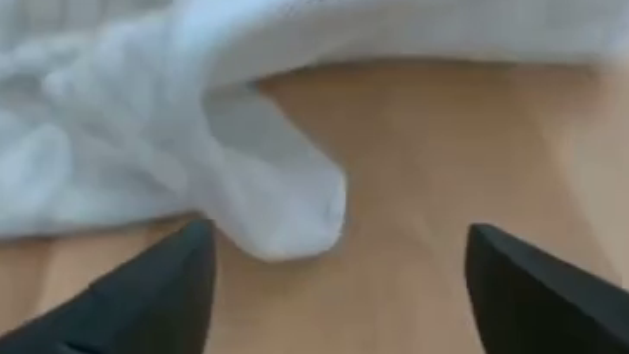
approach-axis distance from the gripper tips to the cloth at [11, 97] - 16.3 cm
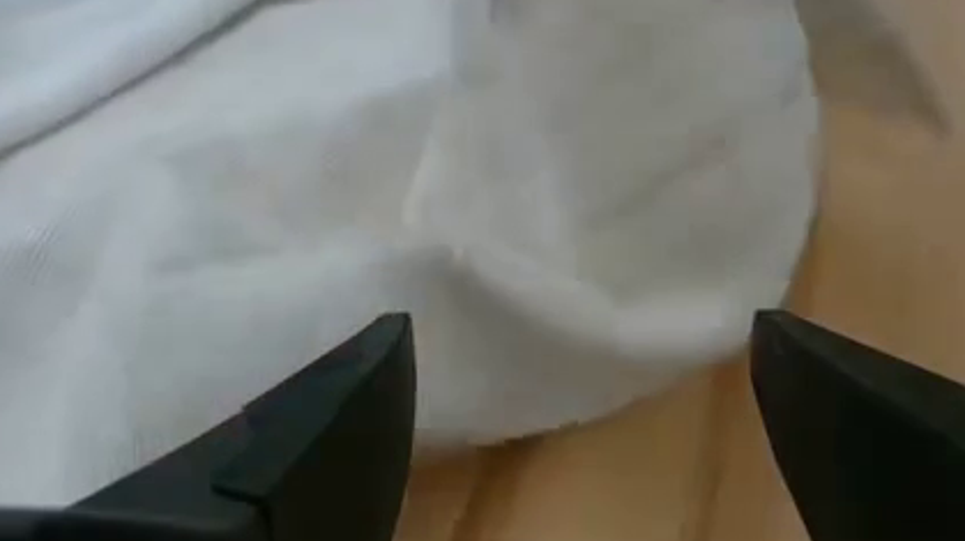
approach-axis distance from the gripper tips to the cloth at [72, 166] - 14.6 cm
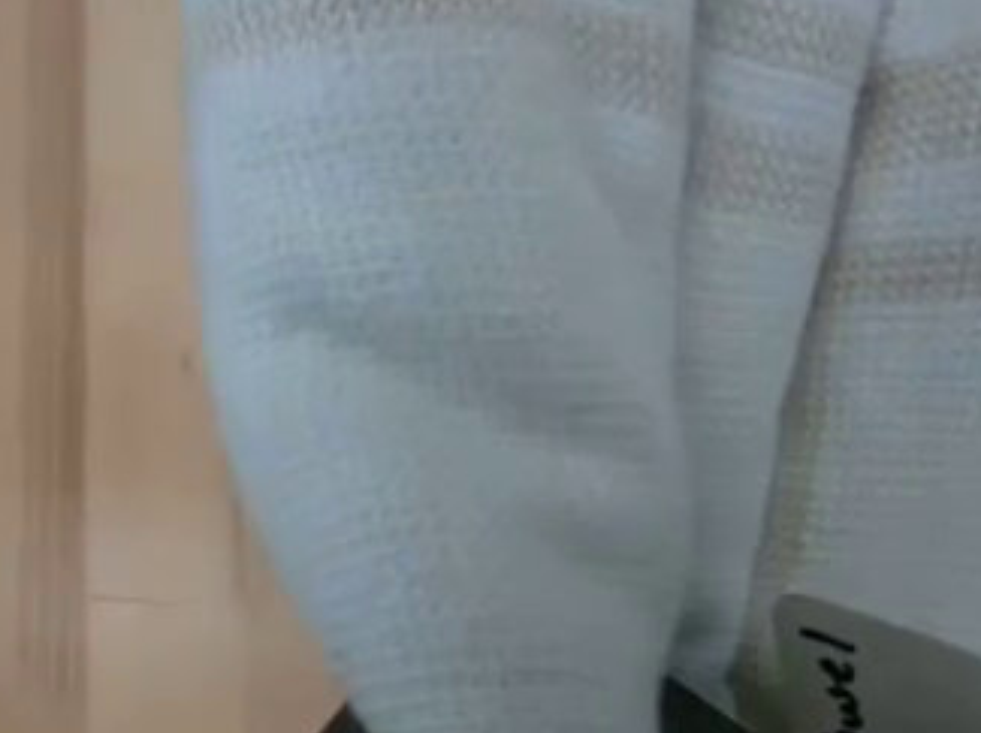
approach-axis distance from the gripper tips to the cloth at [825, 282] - 0.5 cm
